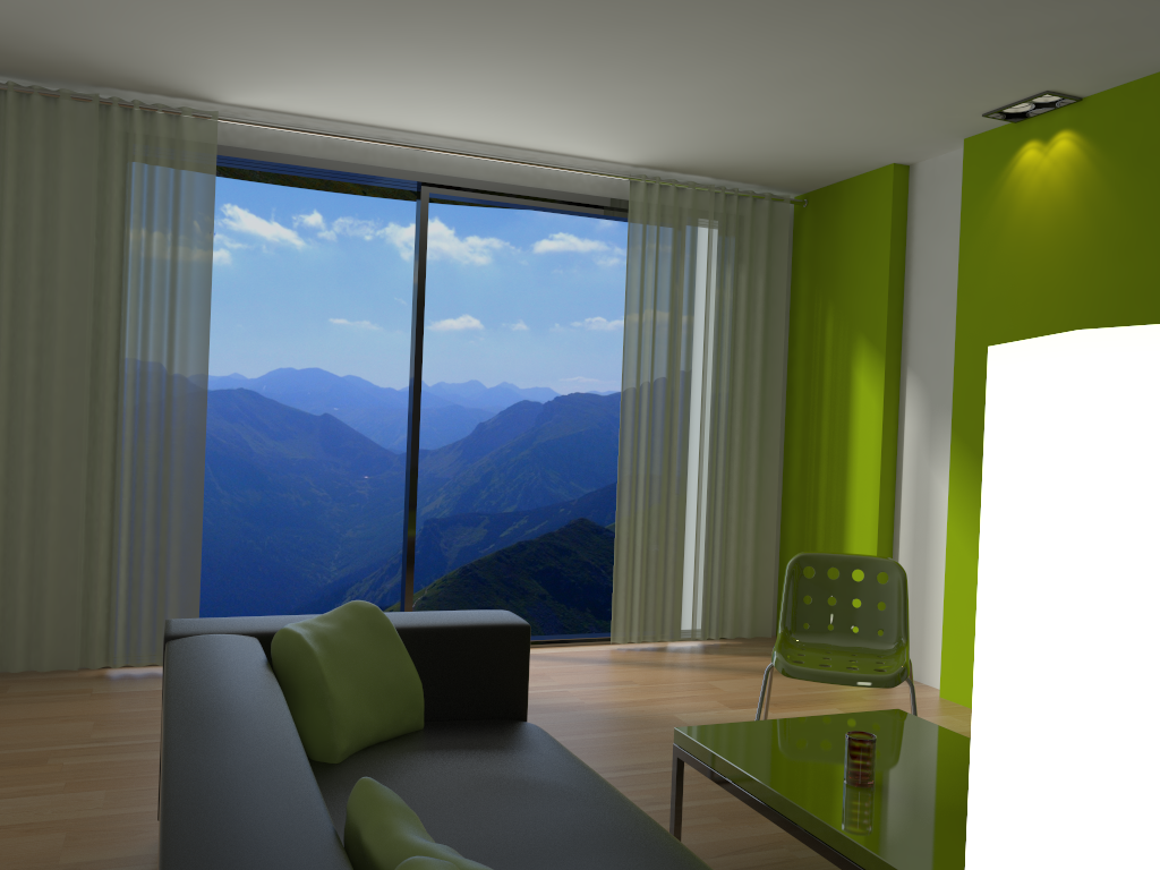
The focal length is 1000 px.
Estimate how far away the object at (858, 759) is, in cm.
251.0
